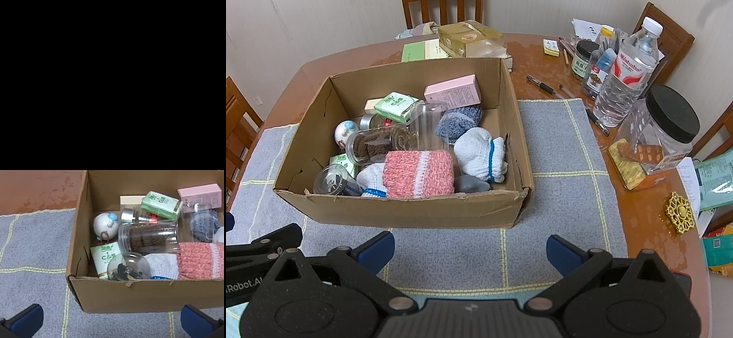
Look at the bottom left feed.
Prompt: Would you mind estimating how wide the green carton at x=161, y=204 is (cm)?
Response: 7 cm

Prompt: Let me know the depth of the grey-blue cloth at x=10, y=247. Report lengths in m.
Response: 0.38 m

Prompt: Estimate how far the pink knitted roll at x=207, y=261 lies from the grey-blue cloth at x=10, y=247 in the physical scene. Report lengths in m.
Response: 0.35 m

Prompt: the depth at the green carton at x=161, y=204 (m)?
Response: 0.33 m

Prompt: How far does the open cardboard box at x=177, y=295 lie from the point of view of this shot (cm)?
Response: 24 cm

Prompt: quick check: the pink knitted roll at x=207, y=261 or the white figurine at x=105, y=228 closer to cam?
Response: The pink knitted roll

